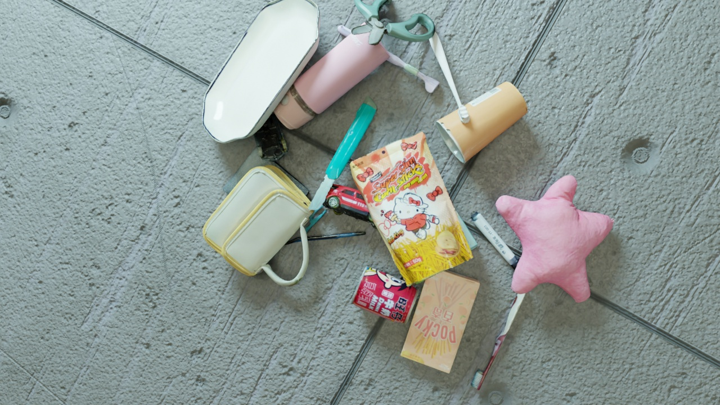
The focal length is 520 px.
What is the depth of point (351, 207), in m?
0.81
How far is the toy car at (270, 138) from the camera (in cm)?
85.1
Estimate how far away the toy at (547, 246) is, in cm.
78.1
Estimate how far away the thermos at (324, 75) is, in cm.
81.8
